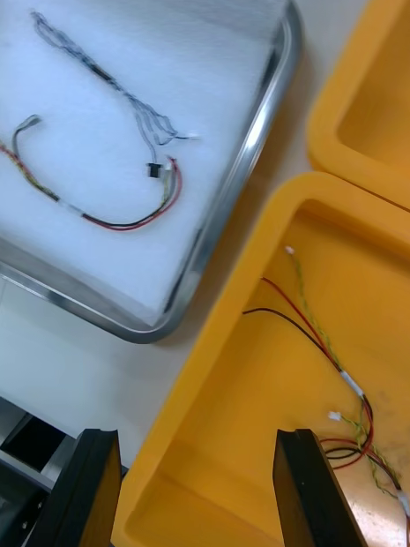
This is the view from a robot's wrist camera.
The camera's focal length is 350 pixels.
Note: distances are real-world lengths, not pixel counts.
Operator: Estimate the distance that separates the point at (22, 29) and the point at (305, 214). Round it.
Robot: ~0.26 m
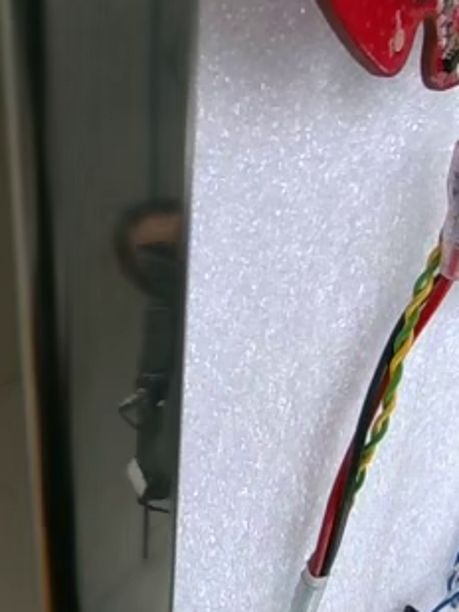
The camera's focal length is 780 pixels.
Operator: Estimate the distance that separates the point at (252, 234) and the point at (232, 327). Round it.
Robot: ~0.02 m
